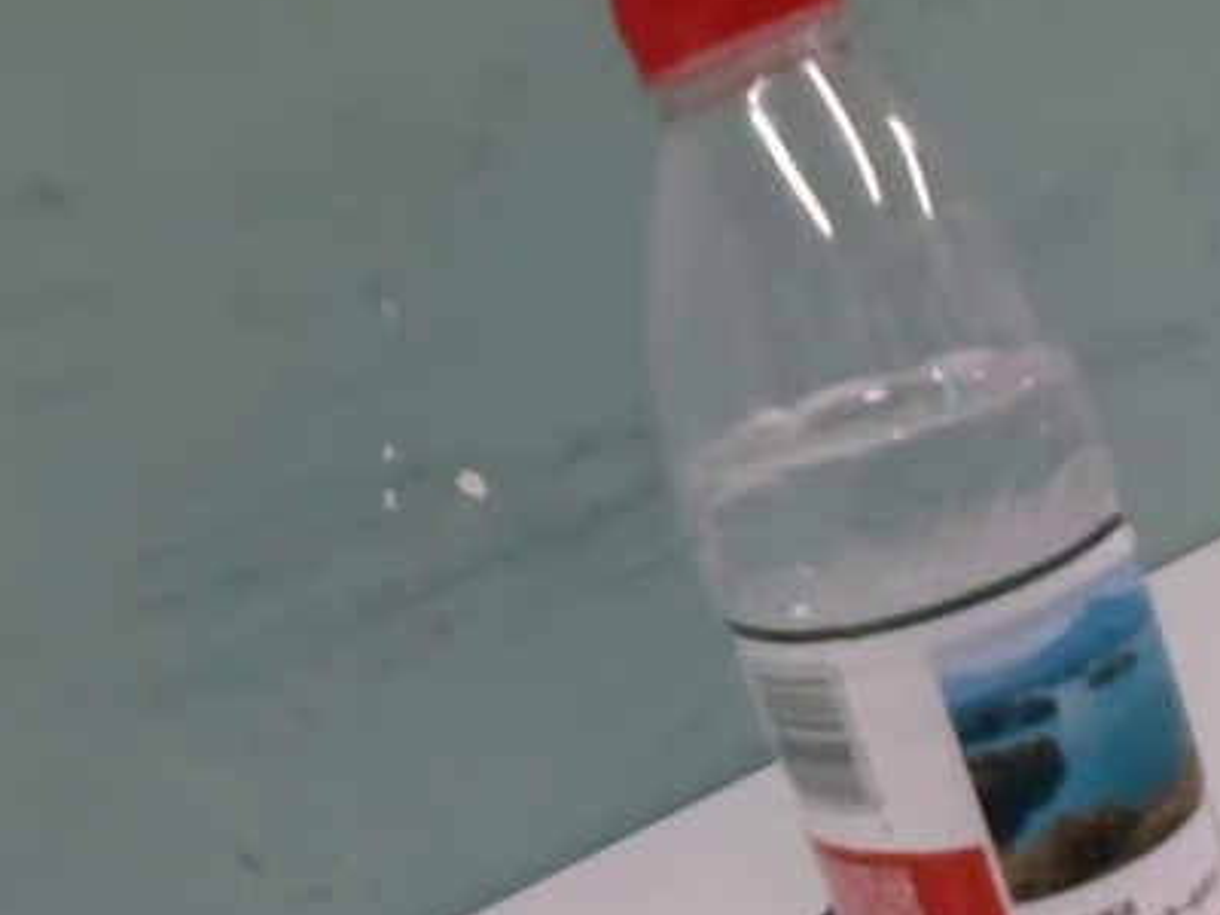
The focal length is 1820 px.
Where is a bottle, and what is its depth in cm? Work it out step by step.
Location: (889, 465)
Endpoints: (711, 589), (1109, 462)
Span in the image = √((1109 − 711)² + (589 − 462)²) = 418 px
Real span ≈ 6.1 cm
Distance from the camera = focal length × real span ÷ span in the image = 1820 × 6.1 ÷ 418 = 26.6 cm
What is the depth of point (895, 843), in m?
0.275
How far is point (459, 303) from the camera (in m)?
0.551
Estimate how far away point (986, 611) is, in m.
0.259
